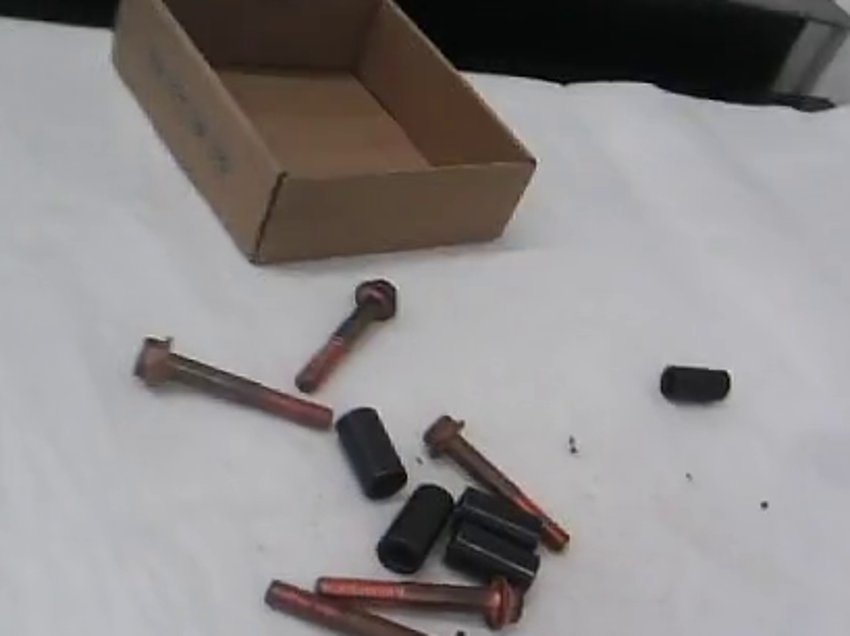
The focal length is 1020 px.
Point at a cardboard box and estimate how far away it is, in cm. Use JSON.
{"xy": [319, 121], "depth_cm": 54.5}
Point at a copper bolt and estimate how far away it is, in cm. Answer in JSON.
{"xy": [373, 298], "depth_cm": 44.9}
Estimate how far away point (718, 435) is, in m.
0.509
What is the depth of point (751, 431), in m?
0.524
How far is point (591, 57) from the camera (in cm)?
79.5
